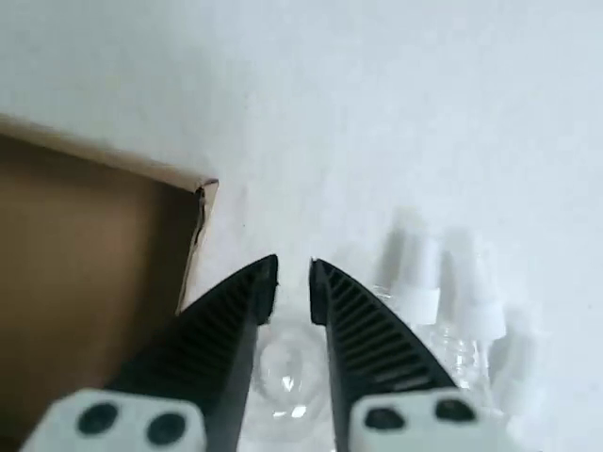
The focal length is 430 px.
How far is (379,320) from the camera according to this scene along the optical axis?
0.107 m

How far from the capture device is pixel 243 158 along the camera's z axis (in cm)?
20.3

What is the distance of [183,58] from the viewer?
19.8cm

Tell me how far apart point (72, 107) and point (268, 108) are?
8.9 cm

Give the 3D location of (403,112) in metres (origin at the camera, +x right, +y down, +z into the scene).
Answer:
(0.051, -0.052, 0.206)

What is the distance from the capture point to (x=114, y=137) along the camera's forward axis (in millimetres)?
198

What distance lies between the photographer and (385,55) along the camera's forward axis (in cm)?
20.3

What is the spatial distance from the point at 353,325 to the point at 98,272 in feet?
0.457

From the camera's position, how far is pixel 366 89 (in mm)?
204

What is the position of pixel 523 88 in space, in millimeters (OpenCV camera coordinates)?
(110, -64, 209)

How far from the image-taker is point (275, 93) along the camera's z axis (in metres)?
0.202

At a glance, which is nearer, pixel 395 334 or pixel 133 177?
pixel 395 334

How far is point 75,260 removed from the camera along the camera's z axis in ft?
0.646

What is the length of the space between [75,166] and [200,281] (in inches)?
3.01

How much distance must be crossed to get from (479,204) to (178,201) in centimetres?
14.6
